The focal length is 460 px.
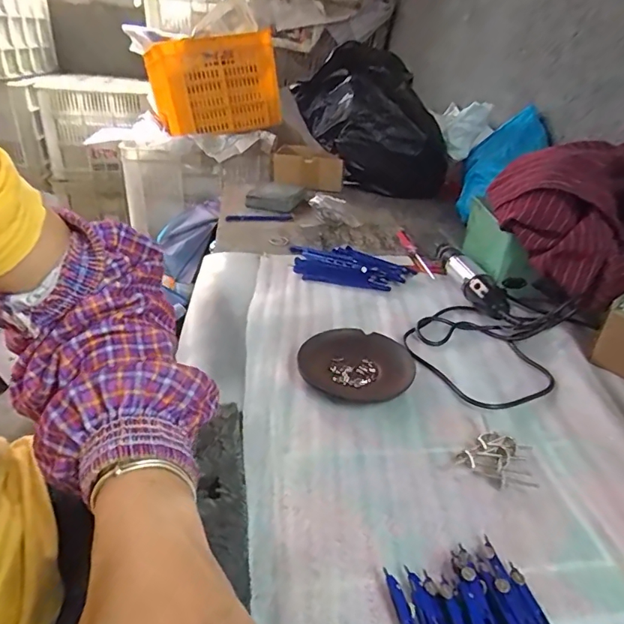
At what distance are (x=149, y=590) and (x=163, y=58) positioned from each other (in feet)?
4.282

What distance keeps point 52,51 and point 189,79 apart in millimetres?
1008

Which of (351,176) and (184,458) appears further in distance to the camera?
(351,176)

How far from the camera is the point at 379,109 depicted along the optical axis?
90.2 cm

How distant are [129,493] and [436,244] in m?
0.627

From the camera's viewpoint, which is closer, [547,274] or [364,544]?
[364,544]

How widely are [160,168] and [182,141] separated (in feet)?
0.352

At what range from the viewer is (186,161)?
4.346 ft

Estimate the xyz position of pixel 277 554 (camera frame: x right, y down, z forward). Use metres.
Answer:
(-0.023, 0.158, 0.300)

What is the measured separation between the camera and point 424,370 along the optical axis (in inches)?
18.77

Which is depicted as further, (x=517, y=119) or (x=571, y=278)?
(x=517, y=119)

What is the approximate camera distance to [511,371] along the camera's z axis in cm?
48.5

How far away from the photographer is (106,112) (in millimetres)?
1701

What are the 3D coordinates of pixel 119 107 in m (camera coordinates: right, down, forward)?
(-0.712, -0.756, 1.705)

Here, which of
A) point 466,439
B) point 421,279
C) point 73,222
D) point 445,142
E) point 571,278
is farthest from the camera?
point 445,142

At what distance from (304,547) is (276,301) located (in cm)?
31.0

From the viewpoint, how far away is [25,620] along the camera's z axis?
314mm

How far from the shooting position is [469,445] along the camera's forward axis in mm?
391

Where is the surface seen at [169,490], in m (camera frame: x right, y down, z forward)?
(-0.074, 0.092, 0.238)

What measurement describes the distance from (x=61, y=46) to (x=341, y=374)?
2.066m

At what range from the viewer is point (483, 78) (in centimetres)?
111.2

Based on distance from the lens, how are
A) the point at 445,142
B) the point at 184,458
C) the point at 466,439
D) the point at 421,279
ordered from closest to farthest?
the point at 184,458 → the point at 466,439 → the point at 421,279 → the point at 445,142

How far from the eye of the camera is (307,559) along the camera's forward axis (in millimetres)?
296
